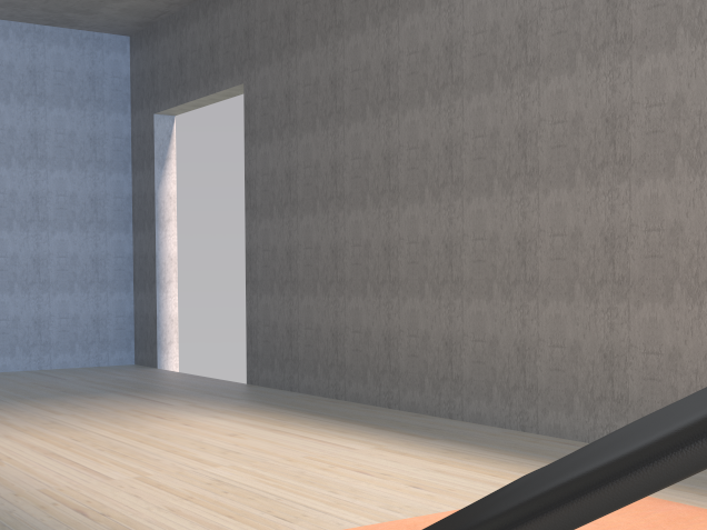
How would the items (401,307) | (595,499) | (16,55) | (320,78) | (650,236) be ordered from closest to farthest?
(595,499), (650,236), (401,307), (320,78), (16,55)

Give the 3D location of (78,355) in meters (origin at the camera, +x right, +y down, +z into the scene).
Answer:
(-2.27, 0.74, 7.96)

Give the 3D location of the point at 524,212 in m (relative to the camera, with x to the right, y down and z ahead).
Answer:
(0.79, -0.24, 4.69)

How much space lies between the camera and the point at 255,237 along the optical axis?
664cm

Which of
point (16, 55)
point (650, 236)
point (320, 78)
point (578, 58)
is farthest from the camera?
point (16, 55)

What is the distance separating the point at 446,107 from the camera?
16.8ft

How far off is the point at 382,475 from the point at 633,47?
2.04 metres

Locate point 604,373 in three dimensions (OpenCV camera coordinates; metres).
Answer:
(1.07, 0.47, 4.31)

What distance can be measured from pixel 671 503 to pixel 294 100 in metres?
3.80

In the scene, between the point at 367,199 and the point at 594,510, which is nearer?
the point at 594,510

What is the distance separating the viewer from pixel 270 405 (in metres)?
5.62

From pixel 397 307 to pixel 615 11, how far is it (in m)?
1.91

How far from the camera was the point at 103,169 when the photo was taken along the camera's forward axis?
8.12 meters

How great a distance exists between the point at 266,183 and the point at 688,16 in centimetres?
316

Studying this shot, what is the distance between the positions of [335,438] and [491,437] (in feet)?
2.34

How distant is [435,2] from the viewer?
17.1 feet

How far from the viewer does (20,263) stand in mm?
7681

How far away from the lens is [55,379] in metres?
7.03

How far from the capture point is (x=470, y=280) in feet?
16.3

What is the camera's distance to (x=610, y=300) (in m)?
4.29

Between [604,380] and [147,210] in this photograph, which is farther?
[147,210]

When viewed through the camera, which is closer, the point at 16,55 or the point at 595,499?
the point at 595,499

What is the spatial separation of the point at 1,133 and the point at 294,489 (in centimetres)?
528
